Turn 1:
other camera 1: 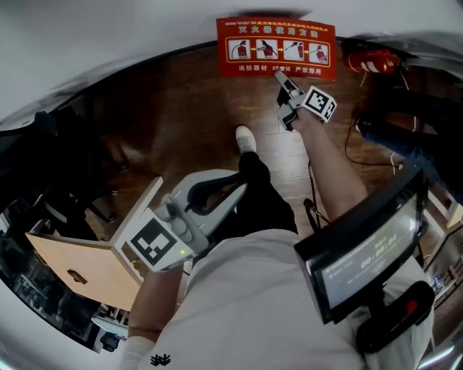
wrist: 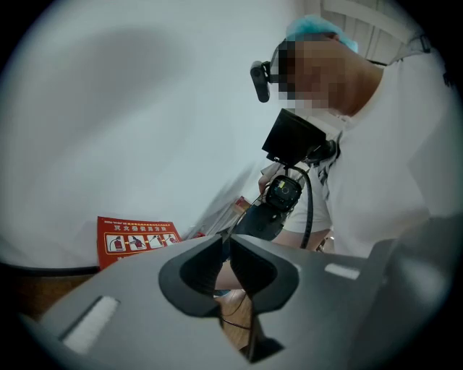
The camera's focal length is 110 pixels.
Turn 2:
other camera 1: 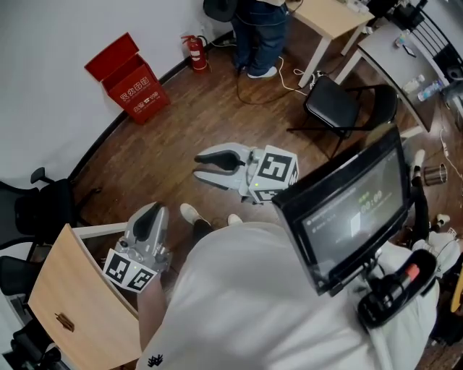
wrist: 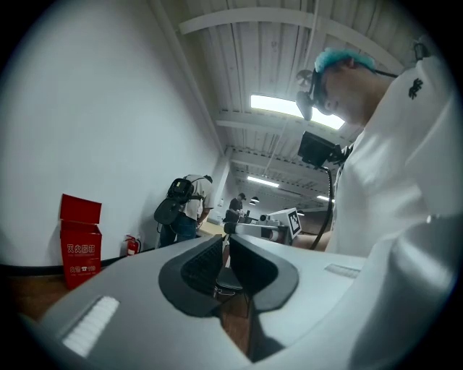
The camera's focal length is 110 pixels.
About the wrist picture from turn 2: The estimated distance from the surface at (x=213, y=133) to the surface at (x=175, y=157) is 87 centimetres.
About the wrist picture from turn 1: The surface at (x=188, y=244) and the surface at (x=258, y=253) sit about 6 centimetres from each other.
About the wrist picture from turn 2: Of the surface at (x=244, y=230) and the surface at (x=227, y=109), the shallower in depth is the surface at (x=244, y=230).
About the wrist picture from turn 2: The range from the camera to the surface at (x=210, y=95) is 122 centimetres.
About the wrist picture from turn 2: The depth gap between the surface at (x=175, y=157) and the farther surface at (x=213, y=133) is 58 centimetres.
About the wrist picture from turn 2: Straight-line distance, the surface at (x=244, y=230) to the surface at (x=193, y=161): 152 centimetres.
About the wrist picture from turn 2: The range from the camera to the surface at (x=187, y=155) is 137 centimetres.
